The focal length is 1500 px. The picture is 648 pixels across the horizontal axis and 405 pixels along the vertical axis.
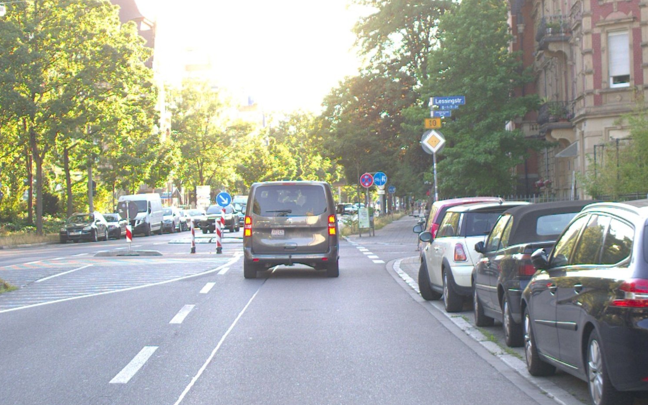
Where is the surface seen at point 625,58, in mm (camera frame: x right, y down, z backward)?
(11126, -5302, -55676)

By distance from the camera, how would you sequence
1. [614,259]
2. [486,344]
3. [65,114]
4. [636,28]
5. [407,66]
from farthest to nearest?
1. [407,66]
2. [65,114]
3. [636,28]
4. [486,344]
5. [614,259]

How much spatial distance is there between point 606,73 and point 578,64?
9655 millimetres

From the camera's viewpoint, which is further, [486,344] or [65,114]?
[65,114]

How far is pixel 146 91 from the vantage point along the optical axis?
7862cm

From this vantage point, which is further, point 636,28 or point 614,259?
point 636,28

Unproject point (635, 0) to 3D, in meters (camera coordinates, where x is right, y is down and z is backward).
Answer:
(11.34, -7.32, -54.90)

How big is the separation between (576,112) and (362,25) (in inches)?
666

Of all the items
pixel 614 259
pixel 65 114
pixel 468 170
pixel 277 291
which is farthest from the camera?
pixel 65 114

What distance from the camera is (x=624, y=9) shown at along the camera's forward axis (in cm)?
5538

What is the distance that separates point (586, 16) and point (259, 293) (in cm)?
3686

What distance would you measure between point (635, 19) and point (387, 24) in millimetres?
21015

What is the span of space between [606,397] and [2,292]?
16242 millimetres

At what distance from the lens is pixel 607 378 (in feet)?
33.4

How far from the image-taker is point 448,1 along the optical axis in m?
76.3

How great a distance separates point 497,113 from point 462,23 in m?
4.38

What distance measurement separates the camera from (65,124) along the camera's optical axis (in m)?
78.1

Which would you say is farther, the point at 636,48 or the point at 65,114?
the point at 65,114

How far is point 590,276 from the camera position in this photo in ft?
35.9

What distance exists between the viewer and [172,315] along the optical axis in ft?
67.0

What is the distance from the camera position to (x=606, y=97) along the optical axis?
5616cm

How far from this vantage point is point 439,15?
2903 inches

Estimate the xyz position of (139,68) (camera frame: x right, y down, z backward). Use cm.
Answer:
(-859, -622, -7001)
